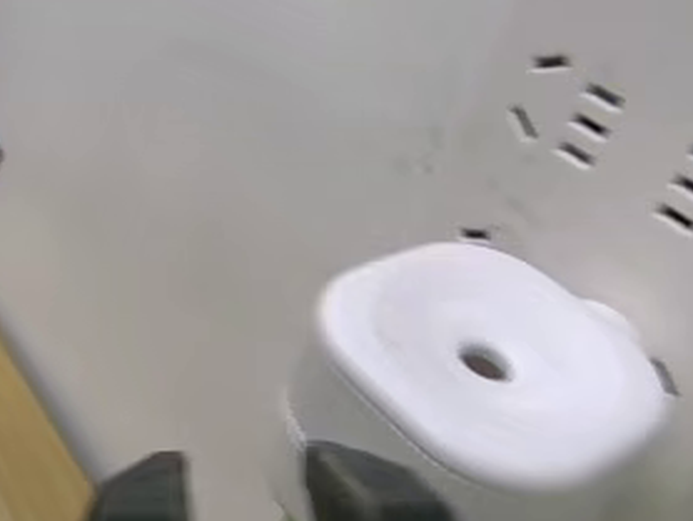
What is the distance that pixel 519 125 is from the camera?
20.0cm

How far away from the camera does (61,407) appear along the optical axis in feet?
1.817

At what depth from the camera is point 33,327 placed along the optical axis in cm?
56.9

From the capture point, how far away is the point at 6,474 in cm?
46.1

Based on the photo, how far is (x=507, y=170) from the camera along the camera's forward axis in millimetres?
204
